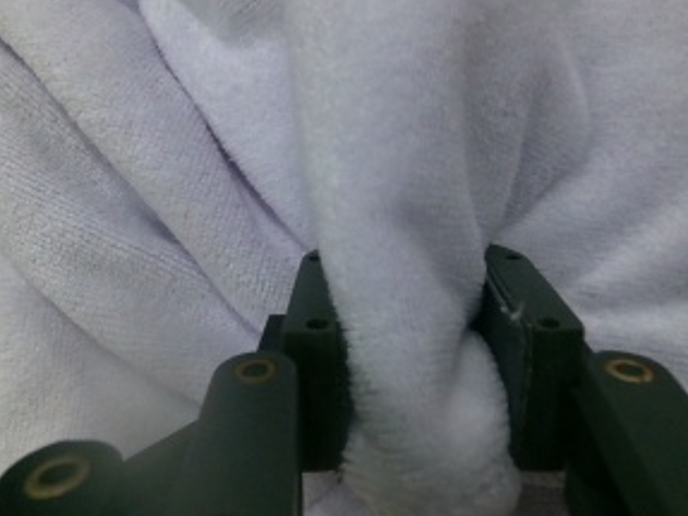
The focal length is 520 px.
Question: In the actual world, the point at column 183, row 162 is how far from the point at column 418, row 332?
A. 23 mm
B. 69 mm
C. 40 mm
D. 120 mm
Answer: B. 69 mm

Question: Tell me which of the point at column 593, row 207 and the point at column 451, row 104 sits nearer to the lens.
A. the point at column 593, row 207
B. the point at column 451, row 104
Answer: B. the point at column 451, row 104

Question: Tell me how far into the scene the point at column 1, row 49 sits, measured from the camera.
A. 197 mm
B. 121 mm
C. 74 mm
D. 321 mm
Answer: B. 121 mm

